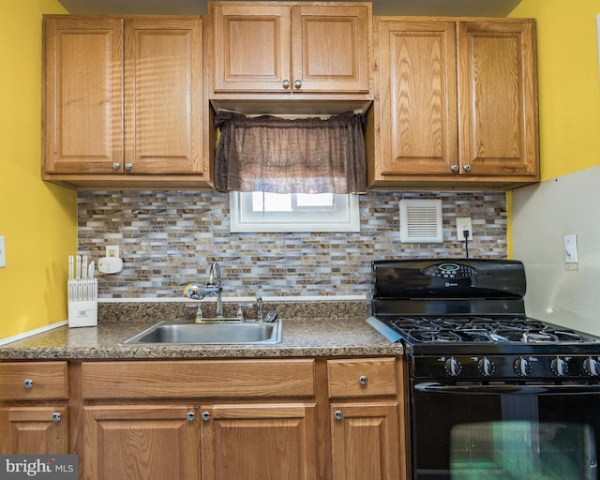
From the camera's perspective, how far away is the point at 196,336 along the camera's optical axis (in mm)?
1934

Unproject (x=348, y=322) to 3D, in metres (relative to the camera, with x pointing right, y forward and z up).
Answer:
(0.23, 1.90, -0.40)

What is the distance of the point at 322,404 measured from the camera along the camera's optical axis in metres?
1.45

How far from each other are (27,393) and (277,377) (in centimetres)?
91

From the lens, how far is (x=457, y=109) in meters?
1.79

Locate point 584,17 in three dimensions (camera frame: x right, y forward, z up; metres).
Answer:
(1.12, 1.55, 0.88)

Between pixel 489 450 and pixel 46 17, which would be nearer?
pixel 489 450

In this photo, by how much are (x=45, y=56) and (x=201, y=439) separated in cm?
175

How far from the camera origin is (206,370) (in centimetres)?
143

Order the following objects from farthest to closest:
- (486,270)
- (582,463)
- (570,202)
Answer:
(486,270)
(570,202)
(582,463)

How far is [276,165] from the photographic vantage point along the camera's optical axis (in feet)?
6.60

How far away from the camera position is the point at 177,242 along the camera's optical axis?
2055mm

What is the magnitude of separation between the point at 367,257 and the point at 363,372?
76 cm

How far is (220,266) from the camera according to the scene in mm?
2057

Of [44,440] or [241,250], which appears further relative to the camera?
[241,250]

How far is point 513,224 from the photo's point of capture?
209 centimetres

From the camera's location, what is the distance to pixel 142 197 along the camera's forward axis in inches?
81.0

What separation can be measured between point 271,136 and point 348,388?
126 centimetres

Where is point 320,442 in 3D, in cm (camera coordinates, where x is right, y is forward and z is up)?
(7, 144, -74)

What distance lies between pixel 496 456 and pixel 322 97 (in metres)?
1.57

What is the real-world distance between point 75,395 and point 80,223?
95cm

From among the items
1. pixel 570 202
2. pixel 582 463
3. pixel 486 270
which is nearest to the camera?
pixel 582 463

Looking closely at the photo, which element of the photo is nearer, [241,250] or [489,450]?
[489,450]
